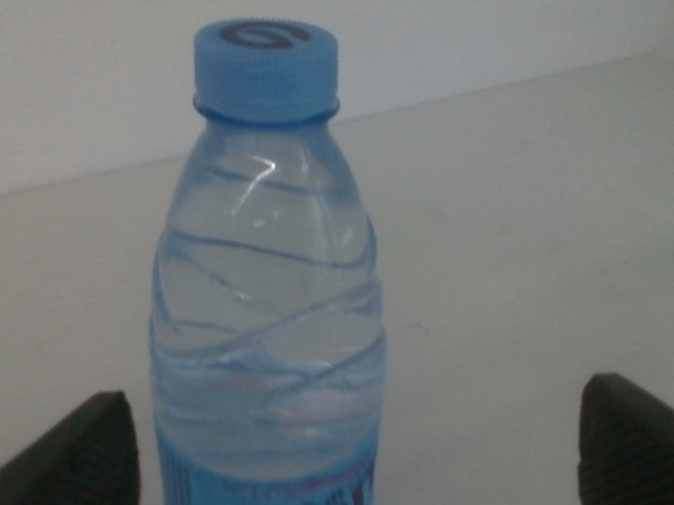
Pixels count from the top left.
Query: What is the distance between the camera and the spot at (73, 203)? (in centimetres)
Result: 42.8 centimetres.
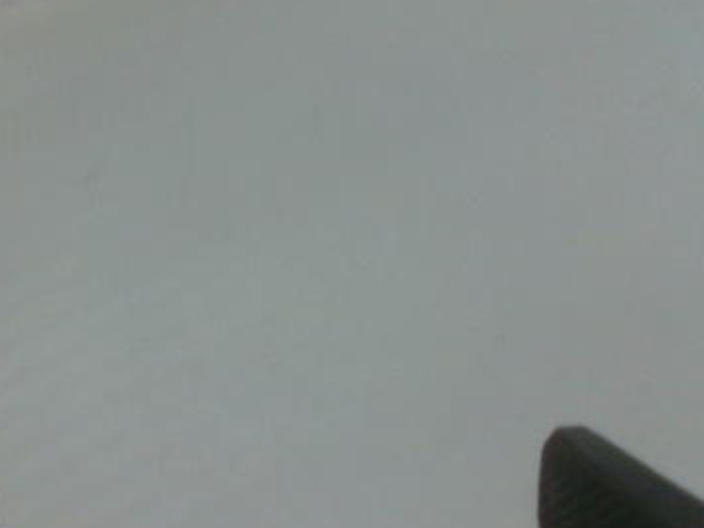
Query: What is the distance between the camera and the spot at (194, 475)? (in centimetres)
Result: 37.1 centimetres.
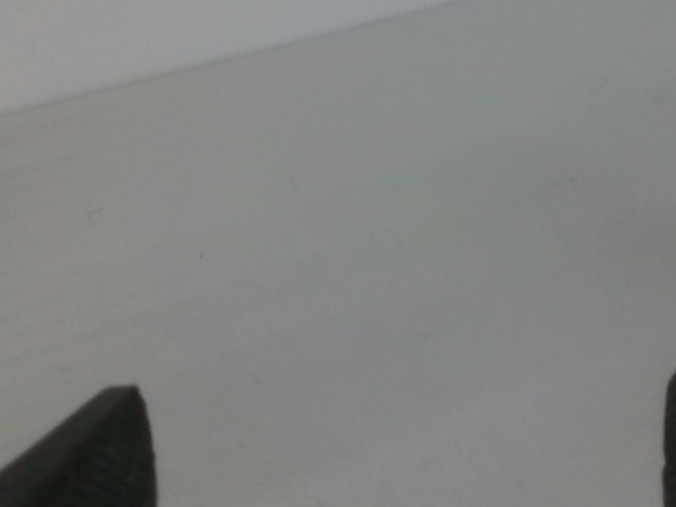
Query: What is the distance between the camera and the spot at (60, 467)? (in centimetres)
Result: 9.4 centimetres.
